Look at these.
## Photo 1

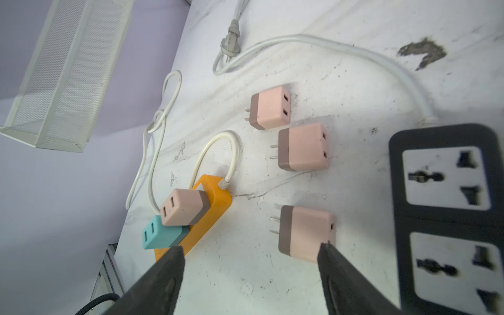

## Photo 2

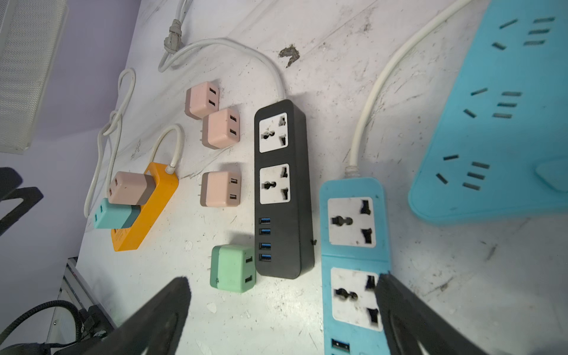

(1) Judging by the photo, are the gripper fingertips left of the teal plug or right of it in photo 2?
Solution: Right.
